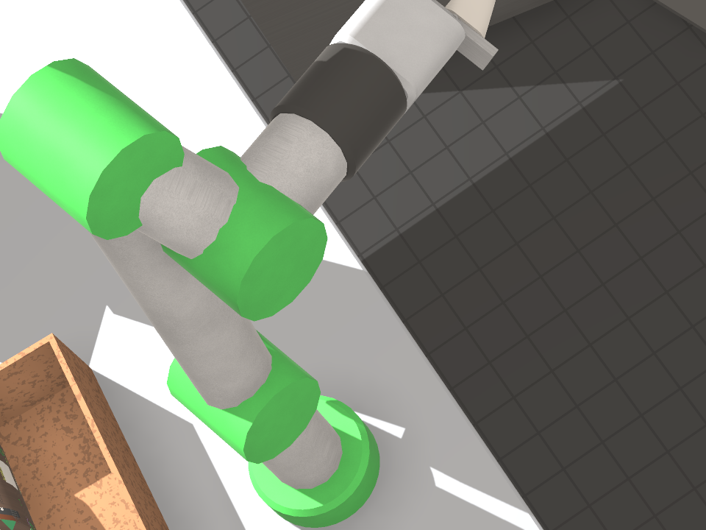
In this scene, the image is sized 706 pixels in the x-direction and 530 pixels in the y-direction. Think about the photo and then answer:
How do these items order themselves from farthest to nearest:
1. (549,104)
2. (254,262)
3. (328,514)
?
(549,104) → (328,514) → (254,262)

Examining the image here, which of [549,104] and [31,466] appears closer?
[31,466]

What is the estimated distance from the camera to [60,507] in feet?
5.710

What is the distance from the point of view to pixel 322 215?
1.775 m

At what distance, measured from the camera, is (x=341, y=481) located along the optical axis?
1.652 meters

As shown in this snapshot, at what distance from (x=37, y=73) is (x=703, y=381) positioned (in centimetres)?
138.2

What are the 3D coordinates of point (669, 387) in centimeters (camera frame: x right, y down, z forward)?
(33.2, 12.8, 252.3)

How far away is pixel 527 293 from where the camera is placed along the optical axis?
2.610m

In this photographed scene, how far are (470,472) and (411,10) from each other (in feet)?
1.342

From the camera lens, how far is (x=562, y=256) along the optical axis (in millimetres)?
2615

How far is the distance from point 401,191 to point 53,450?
3.293ft

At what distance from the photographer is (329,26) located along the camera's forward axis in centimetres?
265.3

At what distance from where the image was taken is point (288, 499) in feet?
5.439

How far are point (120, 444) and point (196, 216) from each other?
477mm

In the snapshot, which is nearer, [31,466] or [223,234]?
[223,234]

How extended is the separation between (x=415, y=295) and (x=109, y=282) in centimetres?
87.9

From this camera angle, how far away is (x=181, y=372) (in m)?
1.532

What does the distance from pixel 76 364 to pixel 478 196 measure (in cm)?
100.5

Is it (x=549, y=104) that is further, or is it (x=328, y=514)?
(x=549, y=104)

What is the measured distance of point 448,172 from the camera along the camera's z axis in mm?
2693

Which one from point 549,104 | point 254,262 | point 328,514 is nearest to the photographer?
point 254,262

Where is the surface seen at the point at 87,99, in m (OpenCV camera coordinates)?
(-0.137, -0.086, 1.247)

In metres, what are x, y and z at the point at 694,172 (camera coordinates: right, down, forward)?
(0.371, -0.100, 2.609)
